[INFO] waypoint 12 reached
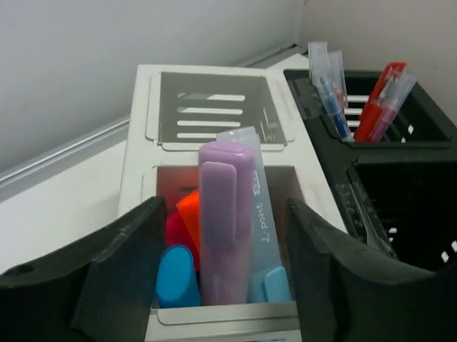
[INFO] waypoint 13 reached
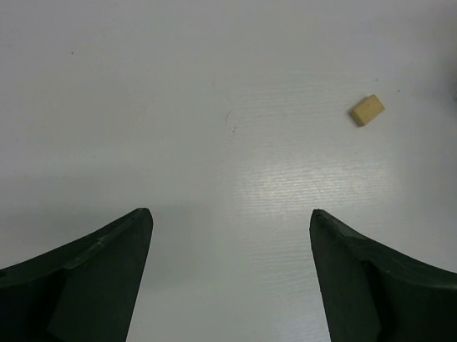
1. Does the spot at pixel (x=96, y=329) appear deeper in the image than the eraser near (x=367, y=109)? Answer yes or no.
no
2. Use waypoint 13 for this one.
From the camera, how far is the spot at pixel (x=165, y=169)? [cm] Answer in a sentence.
The distance from the camera to the spot at pixel (x=165, y=169) is 34.6 cm.
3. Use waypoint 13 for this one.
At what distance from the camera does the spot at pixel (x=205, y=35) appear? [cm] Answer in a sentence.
The camera depth at the spot at pixel (x=205, y=35) is 36.0 cm.
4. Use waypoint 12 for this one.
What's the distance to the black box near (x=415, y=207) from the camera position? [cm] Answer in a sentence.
The camera depth at the black box near (x=415, y=207) is 23.4 cm.
